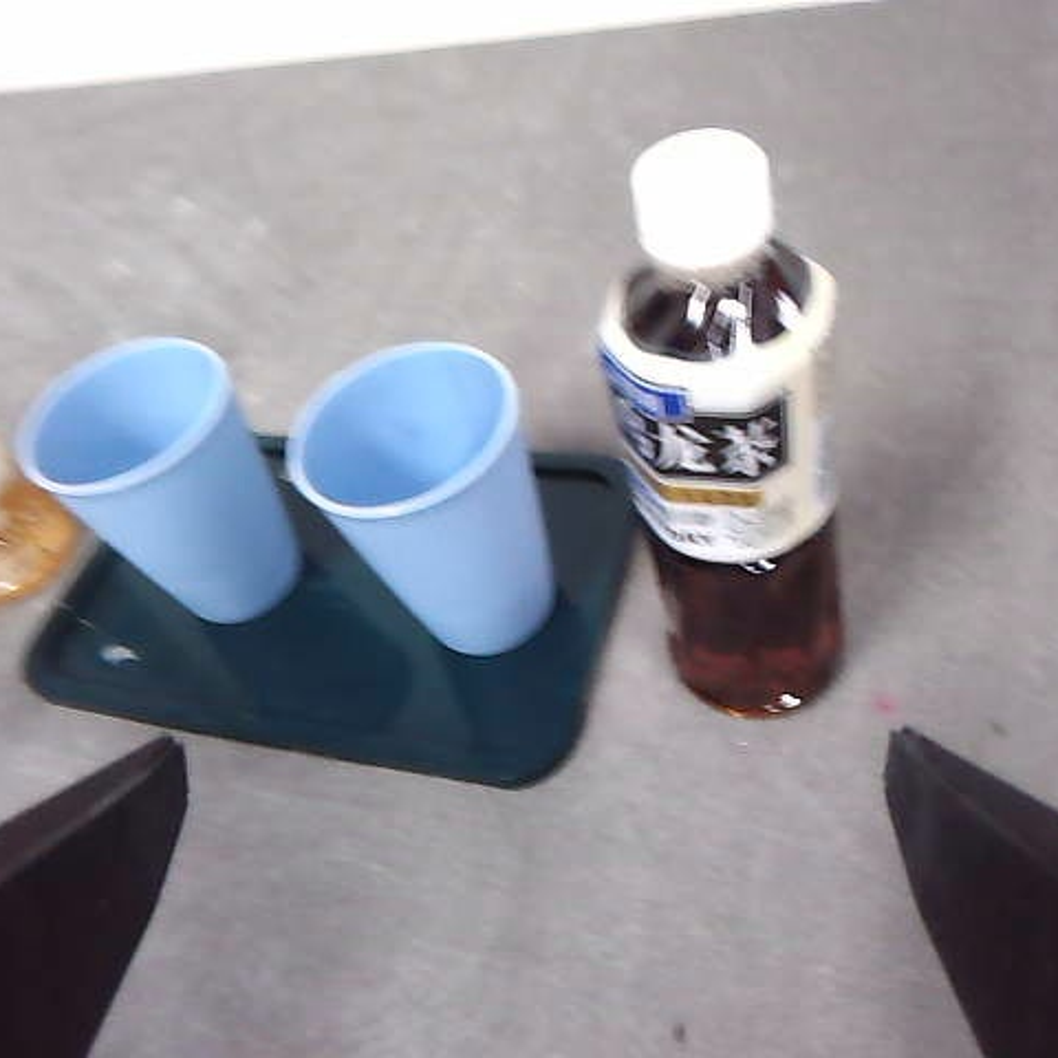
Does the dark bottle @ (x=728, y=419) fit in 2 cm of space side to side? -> no
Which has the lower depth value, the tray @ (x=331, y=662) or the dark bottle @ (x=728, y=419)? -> the dark bottle
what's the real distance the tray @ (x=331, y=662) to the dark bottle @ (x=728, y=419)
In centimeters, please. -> 23.7 cm
